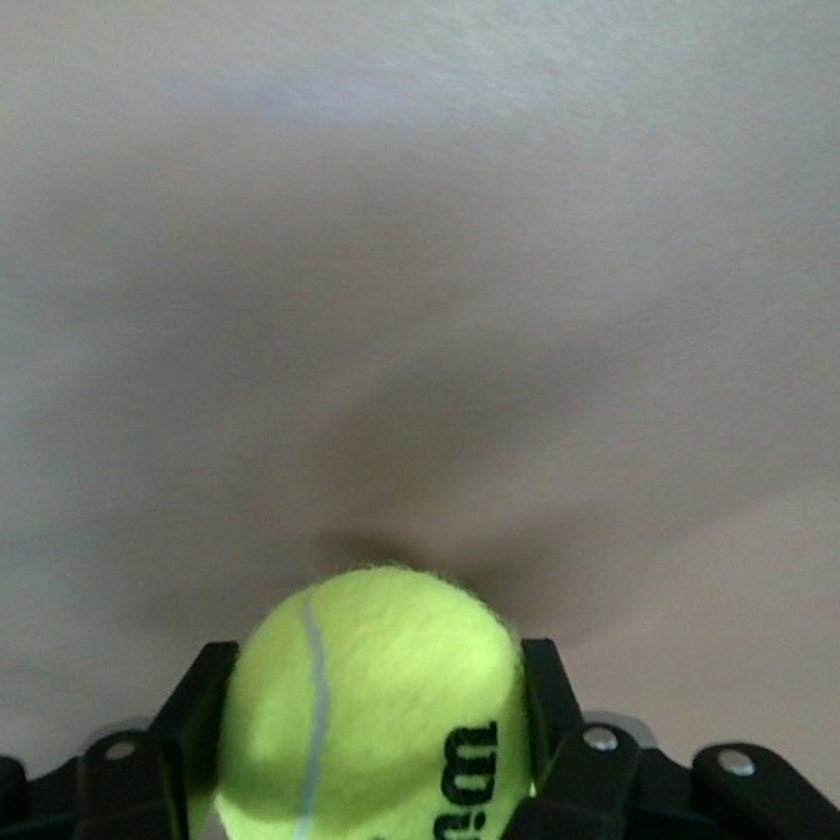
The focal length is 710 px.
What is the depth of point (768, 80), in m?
0.144
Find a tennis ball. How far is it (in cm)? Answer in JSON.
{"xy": [375, 733], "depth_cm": 11.7}
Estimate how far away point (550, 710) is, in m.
0.125
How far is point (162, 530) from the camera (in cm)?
17.1
